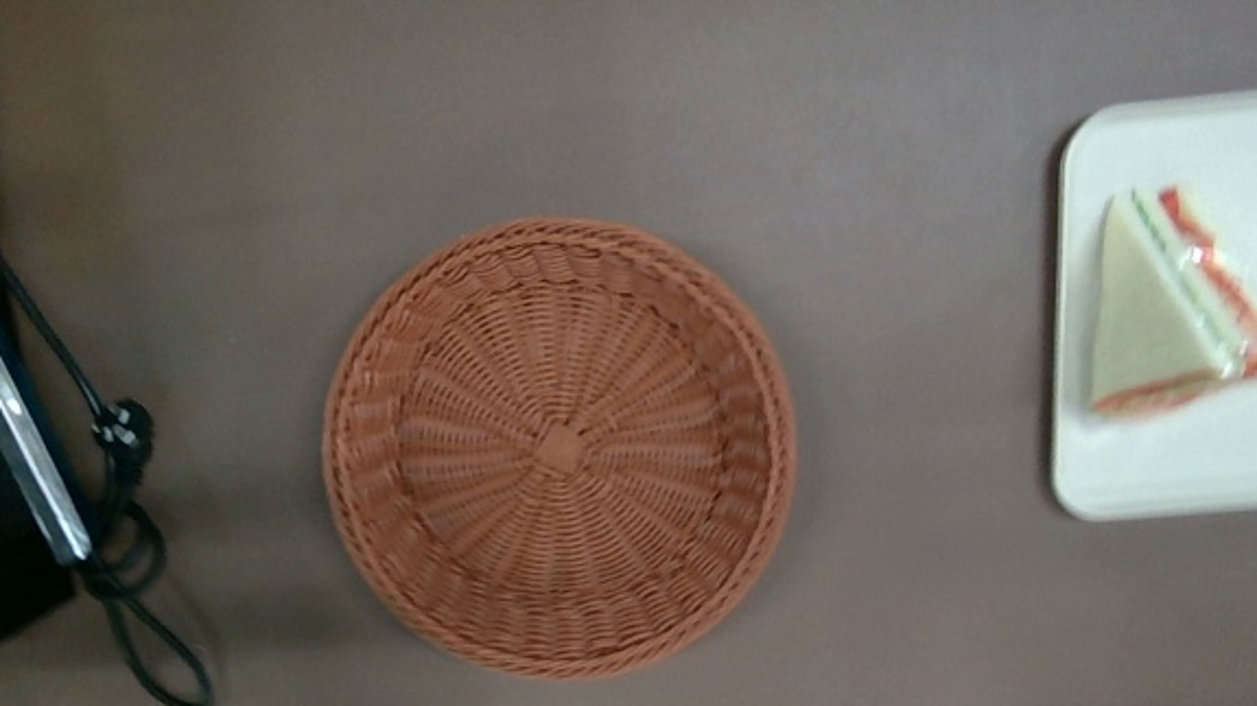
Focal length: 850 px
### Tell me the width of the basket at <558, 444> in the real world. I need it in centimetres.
Somewhere near 29.4 cm.

